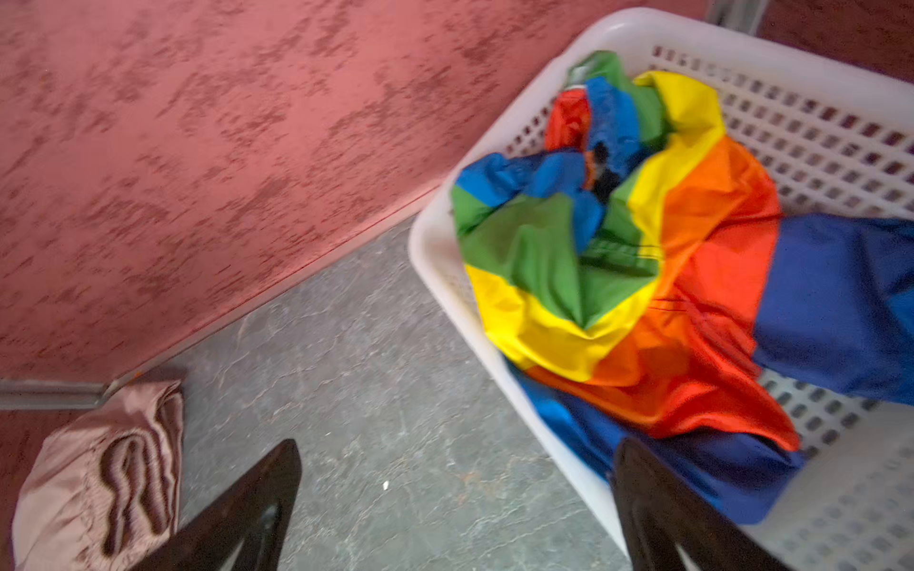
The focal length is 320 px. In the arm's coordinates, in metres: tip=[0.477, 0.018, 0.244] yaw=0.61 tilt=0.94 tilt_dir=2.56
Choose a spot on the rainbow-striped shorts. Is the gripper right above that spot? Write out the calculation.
Rainbow-striped shorts: pixel (643, 276)
Spot straight below the gripper: (536, 437)
Gap right in the image ≈ 0.076 m
Gap up in the image ≈ 0.092 m
Image right, in the arm's axes = (cos(yaw), sin(yaw)) = (cos(0.61), sin(0.61)) = (0.820, 0.573)
Image up, in the arm's axes = (-sin(yaw), cos(yaw)) = (-0.573, 0.820)
Move = gap right × image right + gap up × image up = 0.076 × (0.820, 0.573) + 0.092 × (-0.573, 0.820) = (0.010, 0.119) m
Goal = tip + move = (0.477, 0.018) + (0.010, 0.119) = (0.487, 0.137) m
Length of the move = √(0.010² + 0.119²) = 0.119 m
Lined up (within 0.02 m)? 0.119 ≥ 0.02, so no
